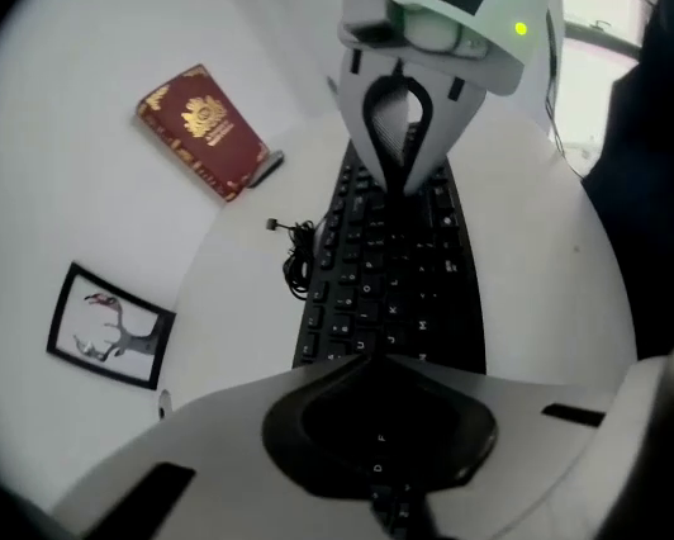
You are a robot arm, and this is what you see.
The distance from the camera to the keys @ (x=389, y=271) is 15 cm.
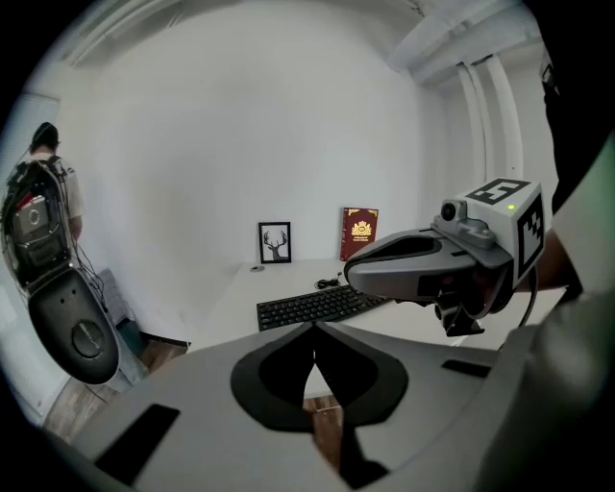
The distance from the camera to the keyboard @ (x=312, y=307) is 39 cm.
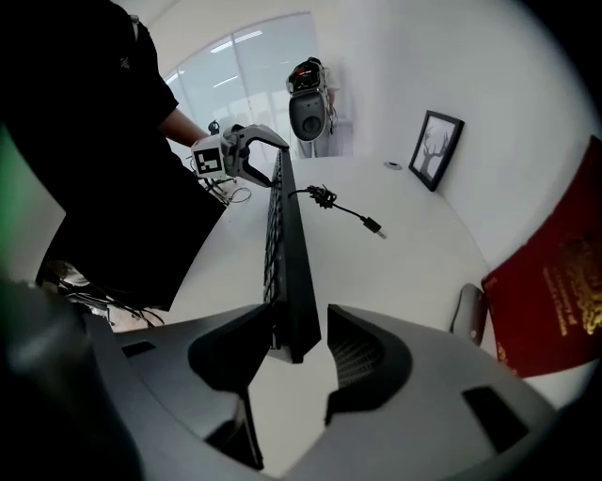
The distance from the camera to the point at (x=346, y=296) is 18 cm.
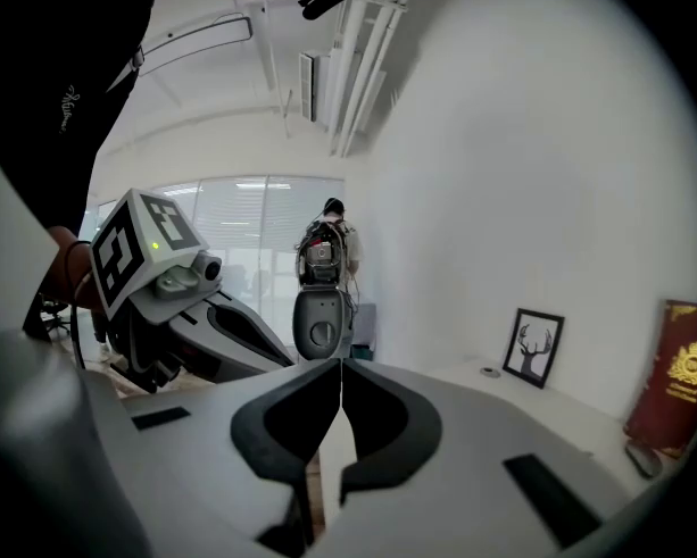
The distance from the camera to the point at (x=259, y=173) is 202 cm.
